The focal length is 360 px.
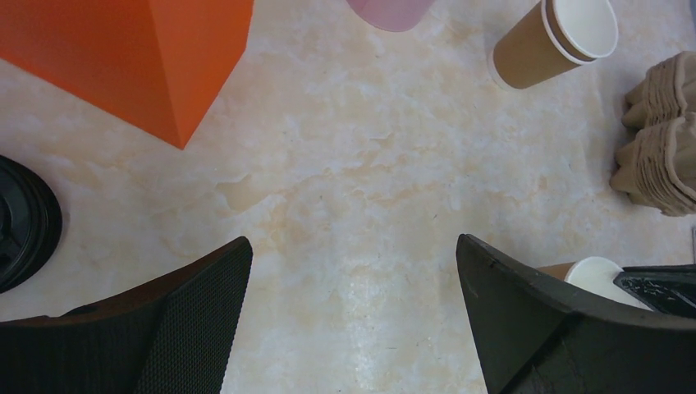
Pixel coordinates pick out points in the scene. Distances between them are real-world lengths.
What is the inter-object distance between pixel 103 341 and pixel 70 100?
11.07 inches

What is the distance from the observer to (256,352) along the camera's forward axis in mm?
280

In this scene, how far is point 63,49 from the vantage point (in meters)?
0.192

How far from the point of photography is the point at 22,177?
0.676 feet

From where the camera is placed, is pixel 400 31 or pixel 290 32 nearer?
pixel 290 32

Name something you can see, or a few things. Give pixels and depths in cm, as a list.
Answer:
- round black lid [25,222]: 20.6 cm
- tan pulp carrier [665,139]: 41.1 cm
- orange bag [148,57]: 16.3 cm

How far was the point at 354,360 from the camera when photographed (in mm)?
308

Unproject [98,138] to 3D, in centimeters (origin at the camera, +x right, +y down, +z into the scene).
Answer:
(-19.3, -4.5, 26.6)

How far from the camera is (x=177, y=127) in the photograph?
0.795 ft

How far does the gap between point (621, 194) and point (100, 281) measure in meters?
0.600

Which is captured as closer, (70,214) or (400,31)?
(70,214)

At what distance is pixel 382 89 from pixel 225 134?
0.165 meters

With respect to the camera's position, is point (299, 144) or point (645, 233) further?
point (645, 233)

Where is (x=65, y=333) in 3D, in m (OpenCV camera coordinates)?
(-0.044, 0.021, 0.053)

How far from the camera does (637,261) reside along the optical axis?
46.9cm

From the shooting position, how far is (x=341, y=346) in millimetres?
306

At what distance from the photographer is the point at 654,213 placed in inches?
19.73

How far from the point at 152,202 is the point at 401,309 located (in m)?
0.233
